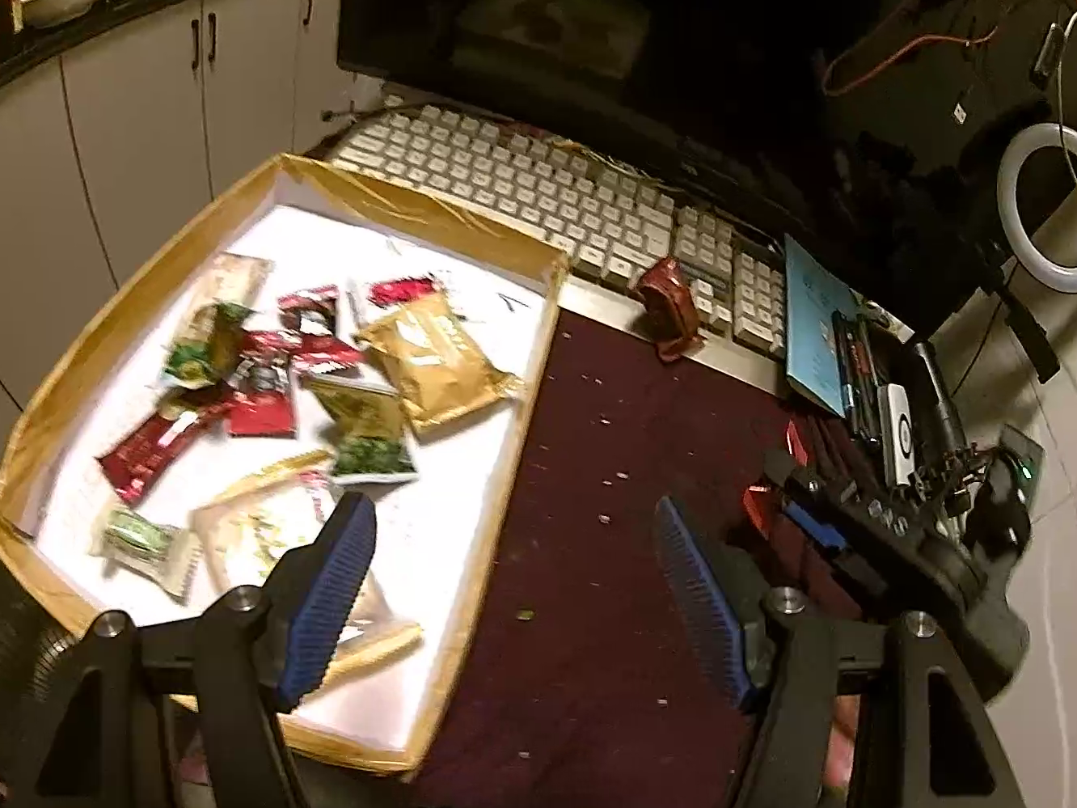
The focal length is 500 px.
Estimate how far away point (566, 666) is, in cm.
20.9
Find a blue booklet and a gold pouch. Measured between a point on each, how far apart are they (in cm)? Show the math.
Blue booklet: at (814, 327), depth ≈ 38.2 cm
Gold pouch: at (430, 360), depth ≈ 26.1 cm
Difference in the image plane ≈ 31.3 cm
Depth difference = 38.2 - 26.1 = 12.1 cm
Total distance = √(difference in the image plane² + depth difference²) = √(31.3² + 12.1²) = 33.6 cm
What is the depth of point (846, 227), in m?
0.389
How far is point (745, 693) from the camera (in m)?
0.060
